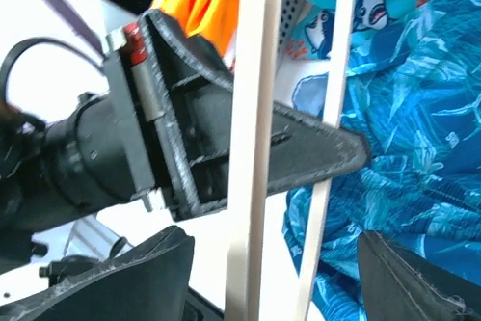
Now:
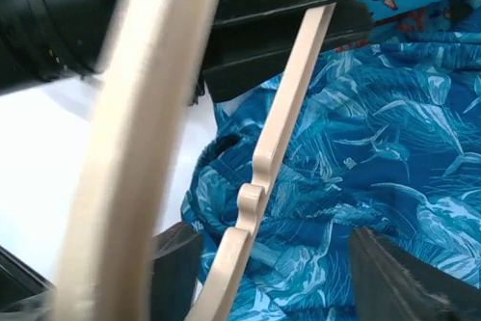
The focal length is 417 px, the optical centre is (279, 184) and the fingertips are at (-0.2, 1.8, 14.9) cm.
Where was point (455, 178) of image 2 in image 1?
out of view
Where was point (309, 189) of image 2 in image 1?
[399, 193]
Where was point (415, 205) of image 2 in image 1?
out of view
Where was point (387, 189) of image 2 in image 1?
out of view
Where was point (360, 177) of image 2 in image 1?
[463, 159]
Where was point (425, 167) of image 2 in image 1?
out of view
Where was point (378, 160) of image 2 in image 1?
out of view
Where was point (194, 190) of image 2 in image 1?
[288, 213]
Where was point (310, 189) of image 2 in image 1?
[400, 193]
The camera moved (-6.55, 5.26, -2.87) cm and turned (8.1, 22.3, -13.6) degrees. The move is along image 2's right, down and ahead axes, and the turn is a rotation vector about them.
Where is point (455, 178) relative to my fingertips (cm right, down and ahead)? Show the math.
In image 1: out of view, so can't triangulate
Depth by eye: about 35.4 cm
Right of the camera = (x - centre x) * depth / focal length = (455 - 279) * 35.4 / 417 = 14.9 cm
Down from the camera = (y - centre y) * depth / focal length = (178 - 184) * 35.4 / 417 = -0.5 cm
Offset = (right, down, depth) - fingertips = (14.9, -0.5, 35.4) - (-0.2, 1.8, 14.9) = (15.1, -2.3, 20.5) cm
Would the fingertips close on that exact spot? no
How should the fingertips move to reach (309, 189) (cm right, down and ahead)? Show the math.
In image 1: (399, 193)
Lens distortion: small
Without the rotation = (399, 193) rotated by (-8.1, -22.3, 13.6) degrees = (223, 260)
Shift in x = 223 - 309 = -86 px
Pixels from centre = 223 - 279 = -56 px
Depth = (focal length * move right - pixels from centre * move ahead) / shift = (417 * (-6.55) - (-56) * (-2.87)) / (-86) = (-2731.35 - 160.72) / (-86) = -2892.07 / (-86) = 33.6 cm
Right of the camera = (x - centre x) * depth / focal length = (309 - 279) * 33.6 / 417 = 2.4 cm
Down from the camera = (y - centre y) * depth / focal length = (189 - 184) * 33.6 / 417 = 0.4 cm
Offset = (right, down, depth) - fingertips = (2.4, 0.4, 33.6) - (-0.2, 1.8, 14.9) = (2.6, -1.4, 18.7) cm
Would the fingertips close on that exact spot? no
